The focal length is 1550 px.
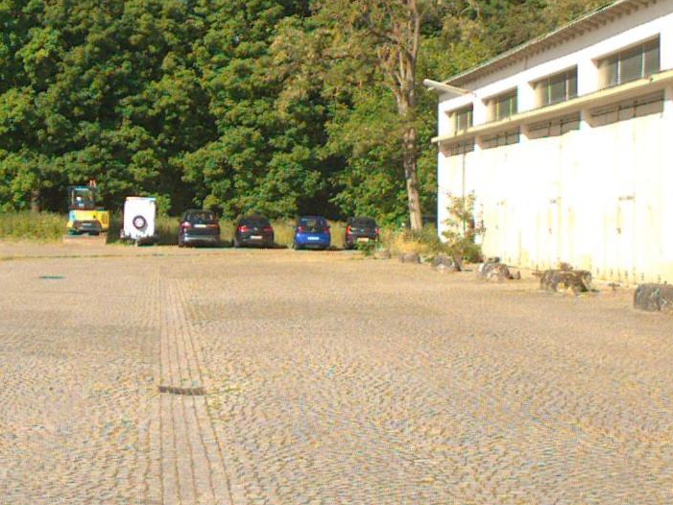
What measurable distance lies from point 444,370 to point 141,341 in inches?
217

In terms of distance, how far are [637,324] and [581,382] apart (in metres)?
7.27

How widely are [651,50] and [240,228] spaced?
39170 mm

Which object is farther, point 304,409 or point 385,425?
point 304,409

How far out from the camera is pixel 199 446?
11.0 m

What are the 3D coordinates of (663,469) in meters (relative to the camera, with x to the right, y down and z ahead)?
(1.94, 1.23, 9.51)

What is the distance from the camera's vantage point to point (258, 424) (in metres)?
12.1

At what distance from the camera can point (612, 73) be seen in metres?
34.6

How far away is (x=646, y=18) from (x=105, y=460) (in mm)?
23753

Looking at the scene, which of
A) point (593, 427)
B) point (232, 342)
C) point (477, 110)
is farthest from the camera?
point (477, 110)

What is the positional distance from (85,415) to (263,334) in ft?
27.8

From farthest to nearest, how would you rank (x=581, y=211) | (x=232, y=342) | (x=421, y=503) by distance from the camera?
(x=581, y=211) → (x=232, y=342) → (x=421, y=503)

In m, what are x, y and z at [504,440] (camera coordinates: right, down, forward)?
(1.15, 1.23, 10.84)

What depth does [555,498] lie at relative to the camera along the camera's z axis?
855cm

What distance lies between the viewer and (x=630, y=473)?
9.39m

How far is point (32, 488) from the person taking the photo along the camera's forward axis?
29.0 feet

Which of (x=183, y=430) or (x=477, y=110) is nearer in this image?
(x=183, y=430)

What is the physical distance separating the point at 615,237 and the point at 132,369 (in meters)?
20.0

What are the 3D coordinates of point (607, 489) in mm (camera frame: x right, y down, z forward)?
(1496, 1254, 8827)

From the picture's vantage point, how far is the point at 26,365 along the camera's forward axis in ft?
52.7

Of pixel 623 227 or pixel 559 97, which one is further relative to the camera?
pixel 559 97

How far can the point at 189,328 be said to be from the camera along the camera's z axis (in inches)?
864

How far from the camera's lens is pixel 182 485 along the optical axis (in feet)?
30.3
